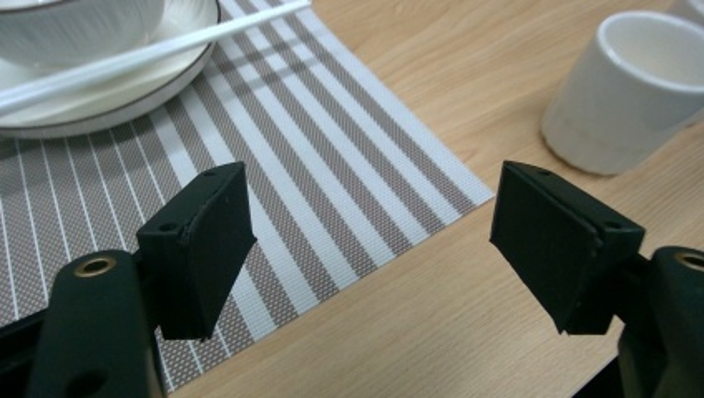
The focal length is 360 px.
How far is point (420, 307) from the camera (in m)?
0.173
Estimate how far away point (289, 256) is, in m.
0.185
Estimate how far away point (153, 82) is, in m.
0.240
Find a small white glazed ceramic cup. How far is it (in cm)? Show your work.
Location: (630, 98)
Endpoints: (578, 59), (683, 126)
Apparent span = sqrt((683 - 578)**2 + (126 - 59)**2) = 125 px
Real span ~ 5.9 cm
Distance from the camera = focal length * real span / apparent span = 360 * 5.9 / 125 = 17.0 cm
